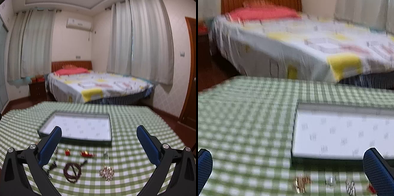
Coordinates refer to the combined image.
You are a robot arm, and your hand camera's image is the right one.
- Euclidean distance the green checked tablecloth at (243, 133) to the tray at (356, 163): 27.2cm
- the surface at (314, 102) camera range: 51.7cm
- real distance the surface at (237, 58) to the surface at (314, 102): 125.5cm
